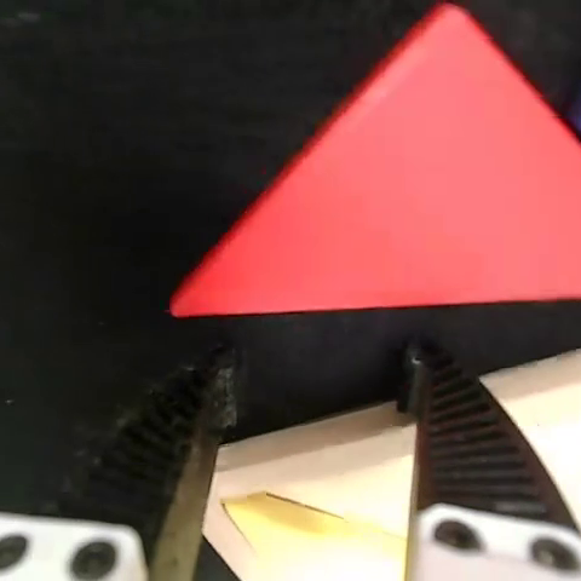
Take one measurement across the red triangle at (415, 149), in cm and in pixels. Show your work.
True size ≈ 5.1 cm
Edge pixels: (410, 31), (423, 305)
Apparent size = √((423 − 410)² + (305 − 31)²) = 274 px
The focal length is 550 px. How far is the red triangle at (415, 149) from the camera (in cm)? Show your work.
Distance = focal length × true size / apparent size = 550 × 5.1 / 274 = 10.2 cm
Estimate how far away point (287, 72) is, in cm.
9.0
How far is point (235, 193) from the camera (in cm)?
10.1
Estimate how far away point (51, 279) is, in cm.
11.2
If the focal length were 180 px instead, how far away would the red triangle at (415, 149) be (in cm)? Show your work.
Distance = focal length × true size / apparent size = 180 × 5.1 / 274 = 3.4 cm
